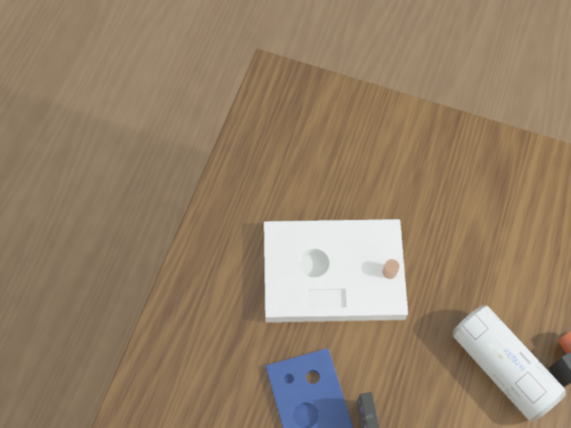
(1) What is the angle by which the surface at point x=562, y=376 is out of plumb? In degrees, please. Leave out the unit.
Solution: 0
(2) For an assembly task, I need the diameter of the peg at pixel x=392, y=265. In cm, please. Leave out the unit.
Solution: 2
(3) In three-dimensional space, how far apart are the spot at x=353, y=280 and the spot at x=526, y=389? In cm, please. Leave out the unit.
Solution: 23
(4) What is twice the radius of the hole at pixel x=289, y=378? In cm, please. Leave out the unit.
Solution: 1
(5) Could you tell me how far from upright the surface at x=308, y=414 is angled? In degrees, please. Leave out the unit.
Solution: 90
